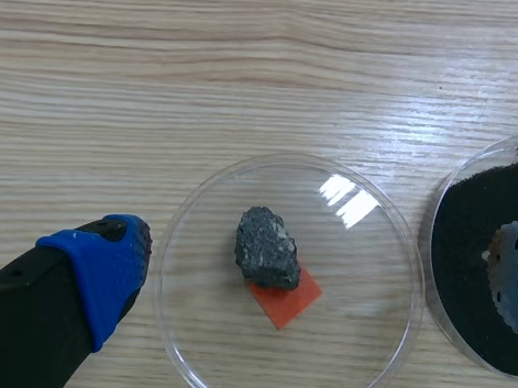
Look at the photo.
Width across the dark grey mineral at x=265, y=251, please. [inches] approx. 0.8 inches
